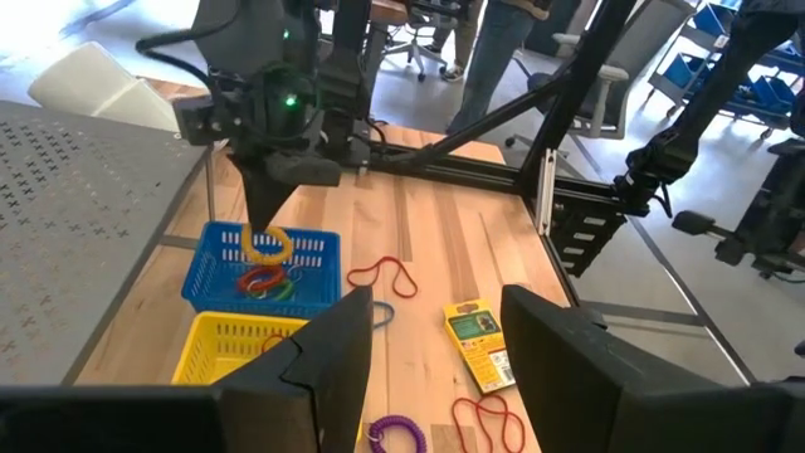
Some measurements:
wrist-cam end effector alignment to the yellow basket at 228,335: 0.180 metres left and 0.171 metres down
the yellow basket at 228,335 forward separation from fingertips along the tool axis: 0.233 metres
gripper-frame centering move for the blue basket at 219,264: 0.230 metres left and 0.146 metres down
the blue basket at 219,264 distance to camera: 0.479 metres
